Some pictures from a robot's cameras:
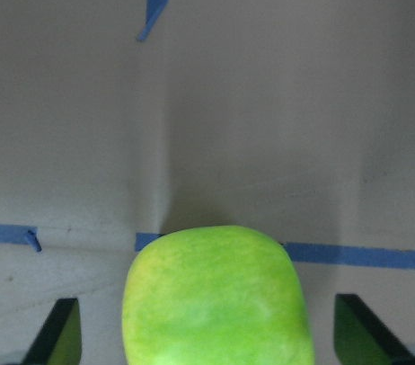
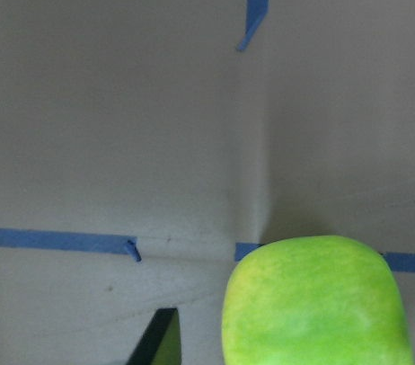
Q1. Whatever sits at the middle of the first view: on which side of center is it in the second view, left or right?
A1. Right.

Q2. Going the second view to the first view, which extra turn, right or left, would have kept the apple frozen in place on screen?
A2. Left.

